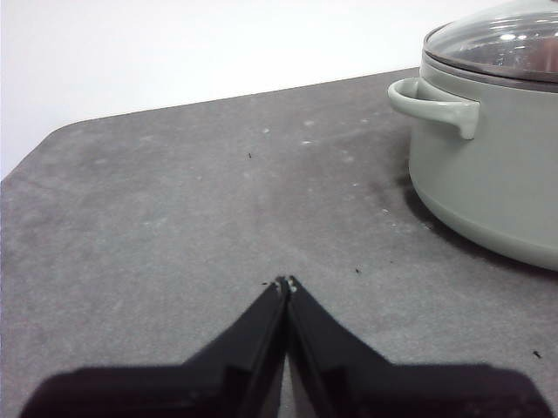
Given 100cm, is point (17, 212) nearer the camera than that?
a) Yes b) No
a
